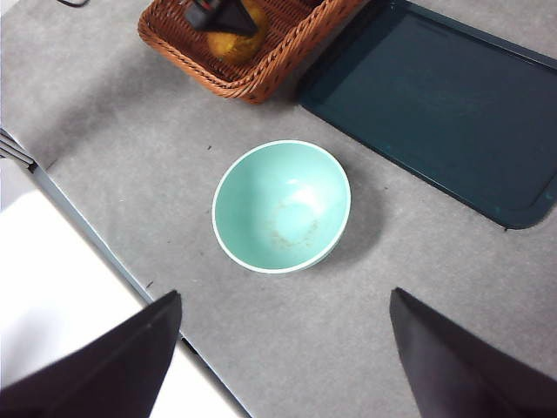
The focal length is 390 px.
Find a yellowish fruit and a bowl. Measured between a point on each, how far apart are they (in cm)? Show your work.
Yellowish fruit: pixel (237, 39), depth: about 42.0 cm
Bowl: pixel (280, 206), depth: about 38.3 cm
Offset in the image plane: about 18.4 cm
Depth offset = 42.0 - 38.3 = 3.7 cm
Total distance = sqrt(offset in the image plane^2 + depth offset^2) = sqrt(18.4^2 + 3.7^2) = 18.8 cm
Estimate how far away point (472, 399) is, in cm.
7.8
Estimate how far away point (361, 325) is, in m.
0.327
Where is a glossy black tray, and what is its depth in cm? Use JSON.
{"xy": [435, 104], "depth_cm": 37.9}
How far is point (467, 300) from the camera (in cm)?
31.3
